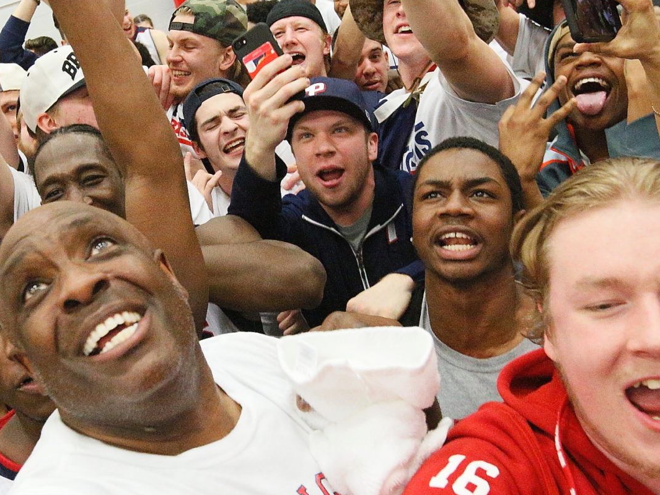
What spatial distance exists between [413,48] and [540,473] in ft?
8.14

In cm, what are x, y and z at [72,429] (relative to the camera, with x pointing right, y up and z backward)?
(-45, -32, -144)

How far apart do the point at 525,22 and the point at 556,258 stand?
9.14 feet

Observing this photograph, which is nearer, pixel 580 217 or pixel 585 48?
pixel 580 217

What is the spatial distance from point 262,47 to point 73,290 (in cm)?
123

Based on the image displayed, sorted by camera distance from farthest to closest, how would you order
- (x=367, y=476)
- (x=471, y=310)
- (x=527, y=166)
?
1. (x=527, y=166)
2. (x=471, y=310)
3. (x=367, y=476)

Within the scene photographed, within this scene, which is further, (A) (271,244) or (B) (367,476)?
(A) (271,244)

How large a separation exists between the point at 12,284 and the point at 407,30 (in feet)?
8.30

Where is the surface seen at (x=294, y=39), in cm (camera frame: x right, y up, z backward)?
(-18, 102, -410)

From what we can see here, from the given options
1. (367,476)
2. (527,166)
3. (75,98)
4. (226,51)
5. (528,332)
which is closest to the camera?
(367,476)

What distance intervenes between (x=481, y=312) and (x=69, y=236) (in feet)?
3.45

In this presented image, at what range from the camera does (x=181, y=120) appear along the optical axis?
3826 millimetres

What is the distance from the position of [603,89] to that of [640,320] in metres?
1.64

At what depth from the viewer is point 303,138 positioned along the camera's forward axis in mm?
2645

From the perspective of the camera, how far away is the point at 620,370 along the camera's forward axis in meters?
1.34

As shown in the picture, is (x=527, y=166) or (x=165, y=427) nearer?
(x=165, y=427)

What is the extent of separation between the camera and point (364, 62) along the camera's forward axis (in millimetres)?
4398

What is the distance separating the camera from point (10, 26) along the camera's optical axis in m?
5.00

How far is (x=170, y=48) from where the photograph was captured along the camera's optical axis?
4123 mm

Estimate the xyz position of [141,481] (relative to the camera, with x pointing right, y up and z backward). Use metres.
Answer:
(-0.31, -0.38, -1.35)

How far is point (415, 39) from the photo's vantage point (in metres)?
3.48

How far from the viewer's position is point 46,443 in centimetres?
143

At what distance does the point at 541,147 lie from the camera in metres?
2.52
